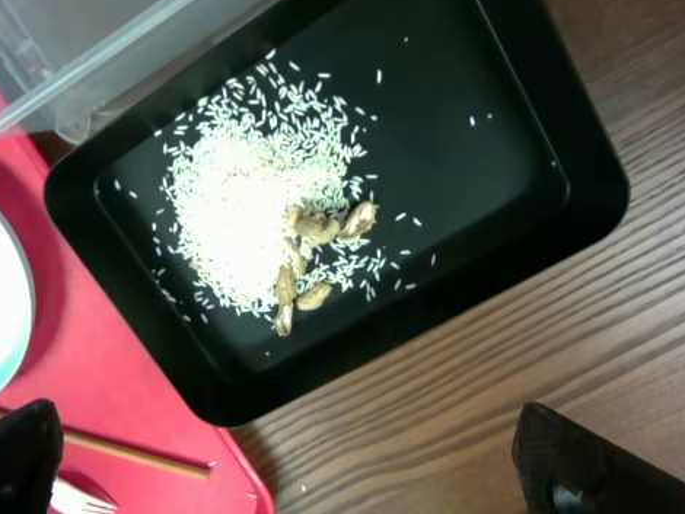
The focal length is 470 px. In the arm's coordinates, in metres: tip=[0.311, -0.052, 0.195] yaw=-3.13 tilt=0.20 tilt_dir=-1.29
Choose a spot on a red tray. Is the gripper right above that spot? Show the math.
Red tray: pixel (89, 369)
Where the gripper would land: (306, 235)
Gap right in the image ≈ -0.151 m
Gap up in the image ≈ -0.103 m
Image right, in the arm's axes = (cos(yaw), sin(yaw)) = (cos(-3.13), sin(-3.13)) = (-1.000, -0.012)
Image up, in the arm's axes = (-sin(yaw), cos(yaw)) = (0.012, -1.000)
Move = gap right * image right + gap up * image up = -0.151 * (-1.000, -0.012) + (-0.103) * (0.012, -1.000) = (0.150, 0.105) m
New position = tip + move = (0.311, -0.052) + (0.150, 0.105) = (0.461, 0.053) m
Distance to move = sqrt(0.150^2 + 0.105^2) = 0.183 m
Lined up (within 0.02 m)? 0.183 >= 0.02, so no
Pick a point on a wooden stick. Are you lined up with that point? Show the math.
Wooden stick: pixel (137, 456)
Where the gripper would land: (306, 235)
Gap right in the image ≈ -0.122 m
Gap up in the image ≈ -0.173 m
Image right, in the arm's axes = (cos(yaw), sin(yaw)) = (cos(-3.13), sin(-3.13)) = (-1.000, -0.012)
Image up, in the arm's axes = (-sin(yaw), cos(yaw)) = (0.012, -1.000)
Move = gap right * image right + gap up * image up = -0.122 * (-1.000, -0.012) + (-0.173) * (0.012, -1.000) = (0.120, 0.174) m
New position = tip + move = (0.311, -0.052) + (0.120, 0.174) = (0.431, 0.122) m
Distance to move = sqrt(0.120^2 + 0.174^2) = 0.211 m
Lined up (within 0.02 m)? 0.211 >= 0.02, so no
